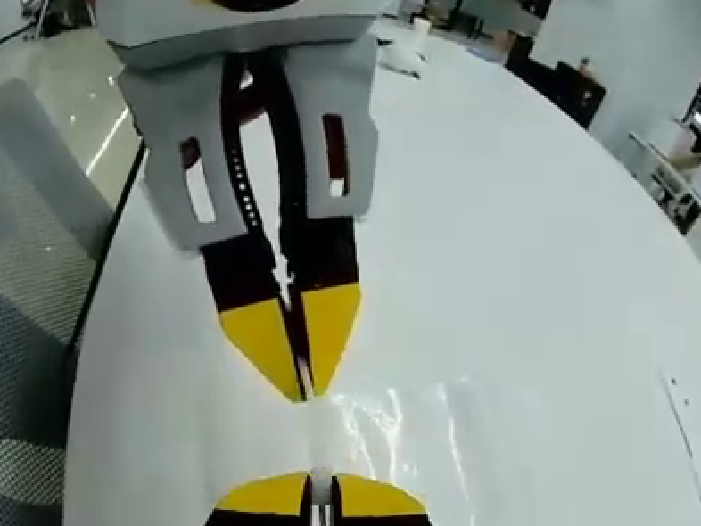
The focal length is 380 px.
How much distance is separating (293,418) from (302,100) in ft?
0.585

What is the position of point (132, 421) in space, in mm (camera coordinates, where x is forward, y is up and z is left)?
(180, -92, 127)

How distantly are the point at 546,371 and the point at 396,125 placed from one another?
1.336 ft

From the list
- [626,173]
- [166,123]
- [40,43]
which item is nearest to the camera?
[166,123]

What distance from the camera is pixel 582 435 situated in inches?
9.87

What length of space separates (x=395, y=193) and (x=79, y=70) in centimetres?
339.8

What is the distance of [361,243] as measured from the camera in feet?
1.102

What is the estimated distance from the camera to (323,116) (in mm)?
117

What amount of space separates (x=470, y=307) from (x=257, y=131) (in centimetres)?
31.8

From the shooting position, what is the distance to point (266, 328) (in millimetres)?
130

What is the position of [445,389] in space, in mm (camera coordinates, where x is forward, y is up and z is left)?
(253, -89, -69)

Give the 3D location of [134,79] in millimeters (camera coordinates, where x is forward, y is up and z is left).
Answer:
(90, 57, 63)

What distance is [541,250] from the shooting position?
0.417 metres

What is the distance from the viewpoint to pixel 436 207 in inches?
16.11

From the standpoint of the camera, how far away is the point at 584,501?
0.683 feet

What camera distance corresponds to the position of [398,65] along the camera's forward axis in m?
0.794

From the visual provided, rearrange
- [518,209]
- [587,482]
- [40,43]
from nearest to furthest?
[587,482] < [518,209] < [40,43]

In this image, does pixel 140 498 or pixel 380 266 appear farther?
pixel 380 266

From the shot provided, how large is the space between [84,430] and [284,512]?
0.558 feet

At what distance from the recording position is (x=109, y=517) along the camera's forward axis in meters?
0.137

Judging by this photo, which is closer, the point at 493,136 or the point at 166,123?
the point at 166,123

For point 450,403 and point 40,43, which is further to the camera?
point 40,43

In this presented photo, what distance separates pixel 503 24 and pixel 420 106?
549.0 centimetres
